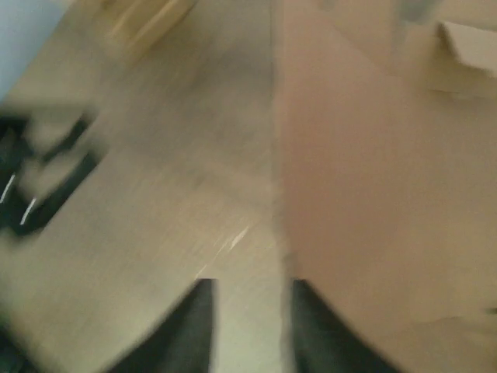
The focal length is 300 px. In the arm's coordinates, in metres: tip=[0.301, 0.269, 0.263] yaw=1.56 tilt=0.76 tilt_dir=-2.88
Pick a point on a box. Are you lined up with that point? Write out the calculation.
Box: at (387, 85)
Going straight down, the gripper lands at: (309, 282)
Offset right in the image ≈ 0.103 m
Offset up in the image ≈ 0.221 m
Image right, in the arm's axes = (cos(yaw), sin(yaw)) = (cos(1.56), sin(1.56)) = (0.011, 1.000)
Image up, in the arm's axes = (-sin(yaw), cos(yaw)) = (-1.000, 0.011)
Move = offset right · image right + offset up · image up = 0.103 · (0.011, 1.000) + 0.221 · (-1.000, 0.011) = (-0.220, 0.105) m
New position = tip + move = (0.301, 0.269) + (-0.220, 0.105) = (0.081, 0.374) m
Distance to move = √((-0.220)² + 0.105²) = 0.244 m
Lined up (within 0.02 m)? 0.244 ≥ 0.02, so no
